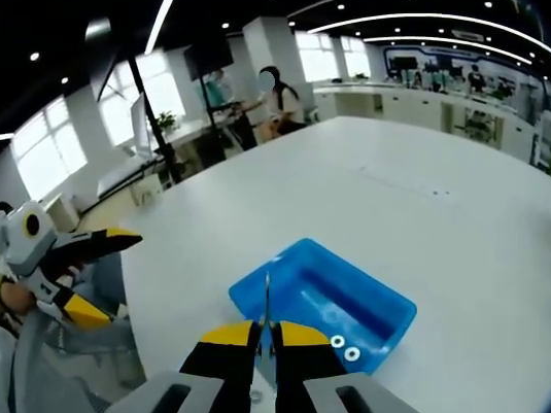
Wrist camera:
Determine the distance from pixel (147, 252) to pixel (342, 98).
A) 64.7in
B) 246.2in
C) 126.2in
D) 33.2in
C) 126.2in
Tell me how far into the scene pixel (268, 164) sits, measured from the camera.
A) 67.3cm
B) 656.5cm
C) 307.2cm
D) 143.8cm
A) 67.3cm
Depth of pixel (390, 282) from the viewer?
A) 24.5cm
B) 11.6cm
A) 24.5cm
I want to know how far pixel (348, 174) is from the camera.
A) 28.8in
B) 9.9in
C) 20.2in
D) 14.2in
C) 20.2in
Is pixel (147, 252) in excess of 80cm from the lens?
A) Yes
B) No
B) No
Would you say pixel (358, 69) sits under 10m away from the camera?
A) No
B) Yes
B) Yes
